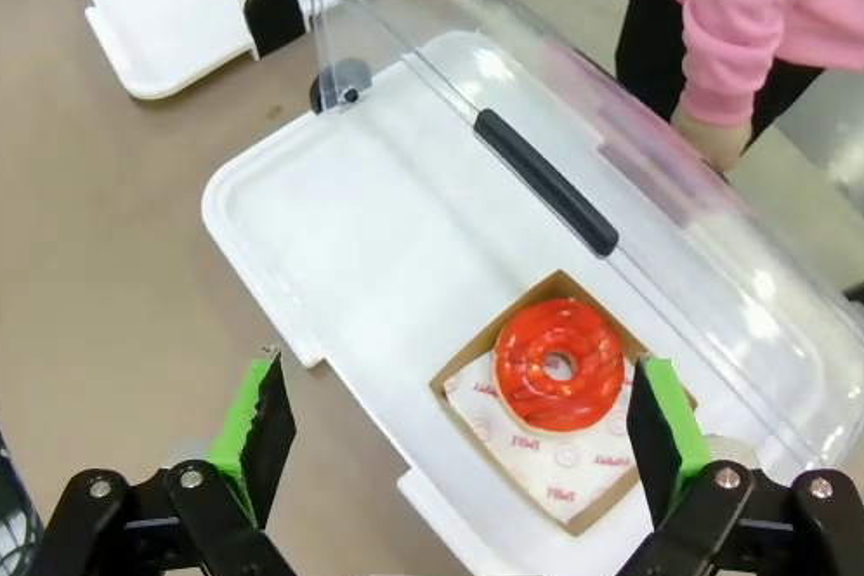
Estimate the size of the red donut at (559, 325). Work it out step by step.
True size: about 9.2 cm
Opposite edges: (559, 299), (559, 431)
Apparent size = 431 - 299 = 132 px
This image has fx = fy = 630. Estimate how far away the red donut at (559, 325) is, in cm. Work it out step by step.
Depth = focal length * true size / apparent size = 630 * 9.2 / 132 = 43.9 cm
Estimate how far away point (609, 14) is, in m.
1.883
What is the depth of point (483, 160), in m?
0.525
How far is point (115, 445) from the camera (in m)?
0.403
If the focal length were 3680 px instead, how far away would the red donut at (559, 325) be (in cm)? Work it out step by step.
Depth = focal length * true size / apparent size = 3680 * 9.2 / 132 = 256.5 cm
